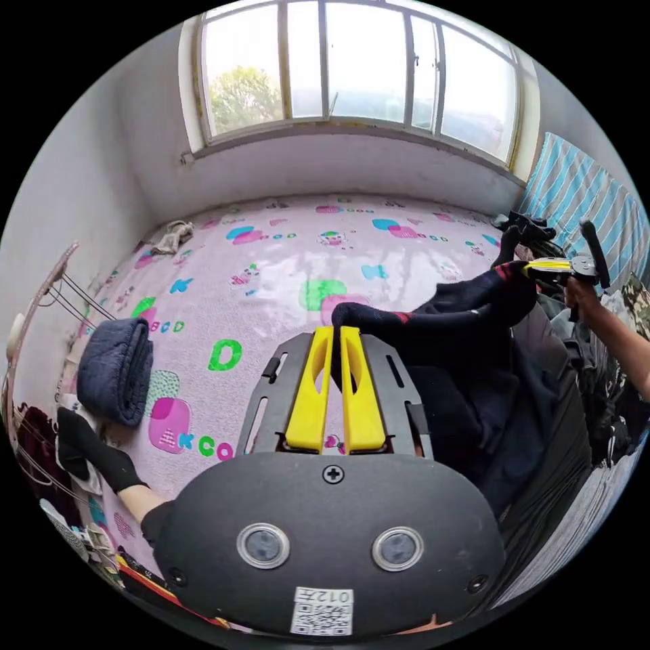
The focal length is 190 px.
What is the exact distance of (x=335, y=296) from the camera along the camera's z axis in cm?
52.7

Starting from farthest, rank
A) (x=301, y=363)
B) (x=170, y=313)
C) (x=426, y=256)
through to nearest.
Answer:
(x=426, y=256), (x=170, y=313), (x=301, y=363)

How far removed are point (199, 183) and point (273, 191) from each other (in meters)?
0.546

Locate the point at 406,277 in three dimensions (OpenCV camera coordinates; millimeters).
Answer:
(250, -167, 571)

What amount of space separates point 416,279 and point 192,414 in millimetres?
722

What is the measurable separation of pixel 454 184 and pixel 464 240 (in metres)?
0.604

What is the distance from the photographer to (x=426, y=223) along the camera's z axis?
829mm

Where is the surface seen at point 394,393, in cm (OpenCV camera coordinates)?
(2.9, 2.8, 7.8)

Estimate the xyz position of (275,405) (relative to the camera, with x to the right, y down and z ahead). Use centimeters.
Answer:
(-2.2, 3.1, 7.3)

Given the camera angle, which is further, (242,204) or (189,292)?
(242,204)

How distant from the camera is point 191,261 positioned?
0.683m

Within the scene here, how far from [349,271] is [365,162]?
0.897 metres

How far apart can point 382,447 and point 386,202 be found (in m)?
1.285

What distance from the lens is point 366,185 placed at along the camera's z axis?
39.83 inches

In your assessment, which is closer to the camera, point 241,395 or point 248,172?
point 241,395

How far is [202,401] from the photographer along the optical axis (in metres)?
0.356

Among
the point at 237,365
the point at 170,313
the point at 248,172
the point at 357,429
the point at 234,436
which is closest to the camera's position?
the point at 357,429

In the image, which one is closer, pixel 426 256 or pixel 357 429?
pixel 357 429

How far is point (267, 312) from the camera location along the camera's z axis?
0.496 metres

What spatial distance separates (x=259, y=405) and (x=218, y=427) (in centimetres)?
36.2

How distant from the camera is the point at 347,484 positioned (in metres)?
0.044

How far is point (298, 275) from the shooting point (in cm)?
58.2

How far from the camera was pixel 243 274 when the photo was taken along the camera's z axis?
0.597m
